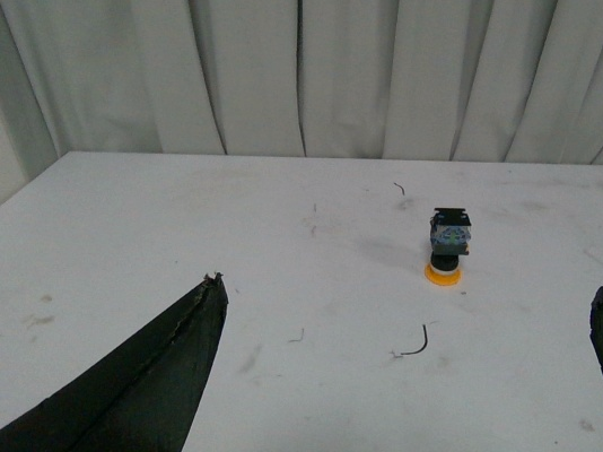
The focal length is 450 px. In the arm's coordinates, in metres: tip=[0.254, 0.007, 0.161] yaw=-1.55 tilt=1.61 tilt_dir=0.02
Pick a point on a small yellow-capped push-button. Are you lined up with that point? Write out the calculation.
Small yellow-capped push-button: at (448, 246)
Going straight down, the gripper lands: below the image
Error right in the image ≈ 0.086 m
Error up in the image ≈ 0.286 m
Image right, in the arm's axes = (cos(yaw), sin(yaw)) = (cos(-1.55), sin(-1.55)) = (0.021, -1.000)
Image up, in the arm's axes = (-sin(yaw), cos(yaw)) = (1.000, 0.021)
Move = error right · image right + error up · image up = 0.086 · (0.021, -1.000) + 0.286 · (1.000, 0.021) = (0.288, -0.080) m
Target = tip + move = (0.254, 0.007) + (0.288, -0.080) = (0.542, -0.073) m
Length of the move = √(0.288² + (-0.080)²) = 0.299 m
Lined up (within 0.02 m)? 0.299 ≥ 0.02, so no
